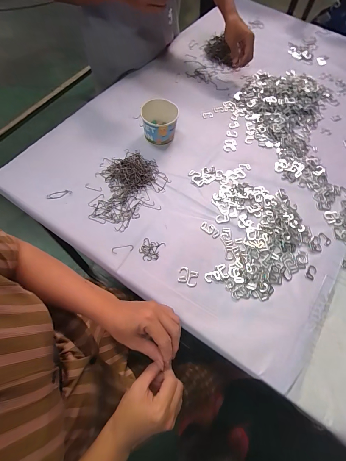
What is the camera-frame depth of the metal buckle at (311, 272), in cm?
49.9
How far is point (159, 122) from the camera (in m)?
0.580
